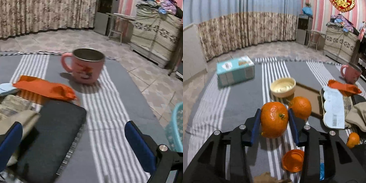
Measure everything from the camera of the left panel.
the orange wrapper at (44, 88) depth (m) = 0.24
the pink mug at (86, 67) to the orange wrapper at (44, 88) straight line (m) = 0.10
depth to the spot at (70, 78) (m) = 0.31
